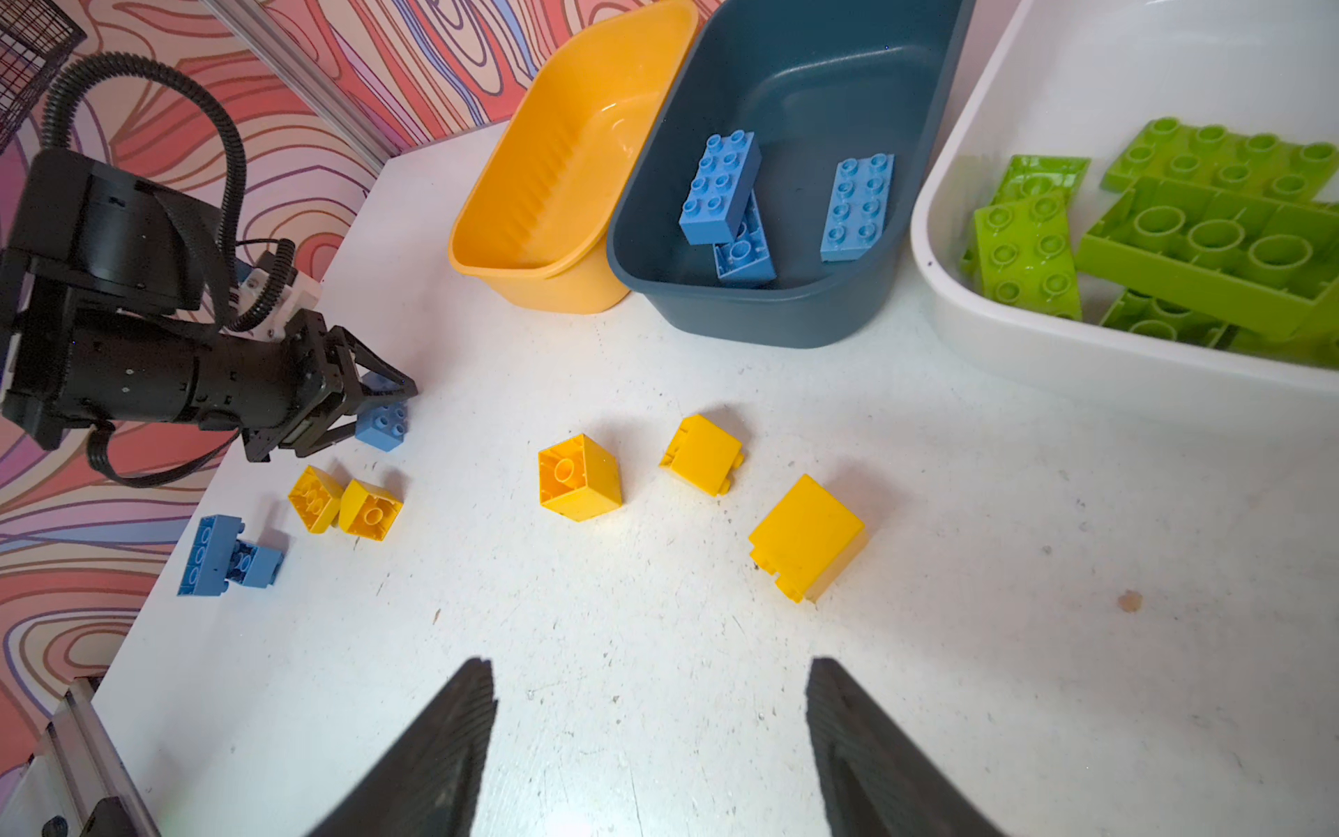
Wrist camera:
[request] Which direction in the image, down or up, should the short yellow lego at (x=704, y=455) be moved toward the blue brick at (x=732, y=158)?
A: down
B: up
[reply] B
[request] Which direction in the image, down or up, should the blue lego at (x=746, y=268) be moved toward the short yellow lego at (x=704, y=455)?
A: up
B: down
[reply] B
[request] Is the blue brick at (x=732, y=158) narrow enough to fit between fingers that open to 2 cm?
A: No
B: Yes
[reply] A
